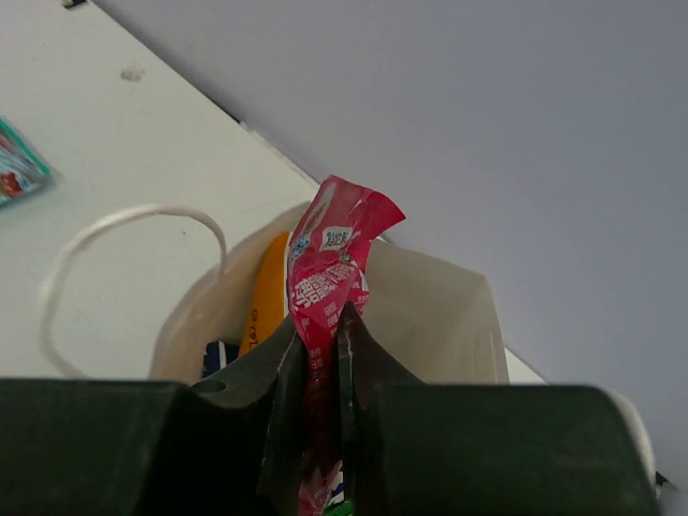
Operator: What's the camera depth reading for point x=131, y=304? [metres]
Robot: 0.459 metres
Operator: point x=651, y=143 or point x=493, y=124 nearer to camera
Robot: point x=651, y=143
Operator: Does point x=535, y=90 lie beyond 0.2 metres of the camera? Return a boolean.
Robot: true
